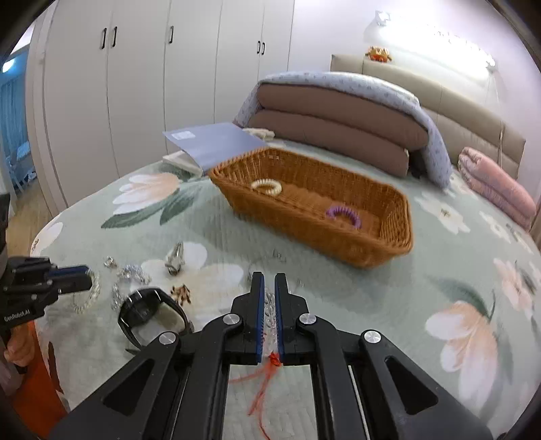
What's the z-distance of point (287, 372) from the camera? 5.7 in
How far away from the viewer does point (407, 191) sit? 19.1 in
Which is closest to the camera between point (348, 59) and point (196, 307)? point (196, 307)
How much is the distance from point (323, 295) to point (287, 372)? 3.7 in
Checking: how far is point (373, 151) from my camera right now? 22.6 in
